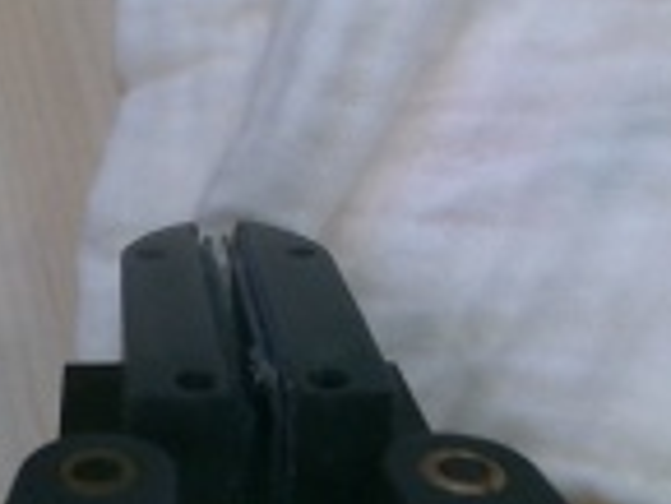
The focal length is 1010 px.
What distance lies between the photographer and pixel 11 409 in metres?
0.120

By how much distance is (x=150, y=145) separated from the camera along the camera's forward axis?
11.8 centimetres

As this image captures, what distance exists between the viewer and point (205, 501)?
7.6 centimetres

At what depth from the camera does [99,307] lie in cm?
11.4

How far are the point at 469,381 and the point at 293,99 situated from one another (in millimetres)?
37

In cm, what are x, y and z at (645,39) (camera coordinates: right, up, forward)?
(3.4, 2.4, 12.2)

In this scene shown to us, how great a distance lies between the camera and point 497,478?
7.2 cm

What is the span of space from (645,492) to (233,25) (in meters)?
0.070

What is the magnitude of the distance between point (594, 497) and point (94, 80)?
0.081 metres

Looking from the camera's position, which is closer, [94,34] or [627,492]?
[627,492]

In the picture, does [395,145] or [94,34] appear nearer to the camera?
[395,145]

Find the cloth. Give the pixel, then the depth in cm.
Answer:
(539, 113), 11.7 cm

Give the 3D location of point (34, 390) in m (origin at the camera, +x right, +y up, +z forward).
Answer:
(-0.037, -0.017, 0.120)

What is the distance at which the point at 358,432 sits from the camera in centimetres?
7.6

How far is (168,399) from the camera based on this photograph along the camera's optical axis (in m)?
0.074

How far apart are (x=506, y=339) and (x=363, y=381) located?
0.029 meters

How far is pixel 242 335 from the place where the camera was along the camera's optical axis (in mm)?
87
